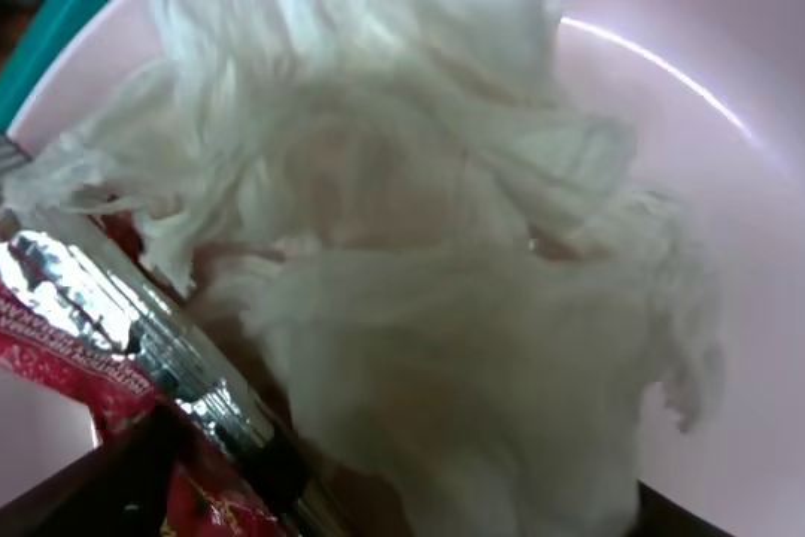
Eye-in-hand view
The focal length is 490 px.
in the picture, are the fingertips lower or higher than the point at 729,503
higher
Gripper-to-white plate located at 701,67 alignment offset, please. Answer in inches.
2.4 inches right, 2.7 inches up
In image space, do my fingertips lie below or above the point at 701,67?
below
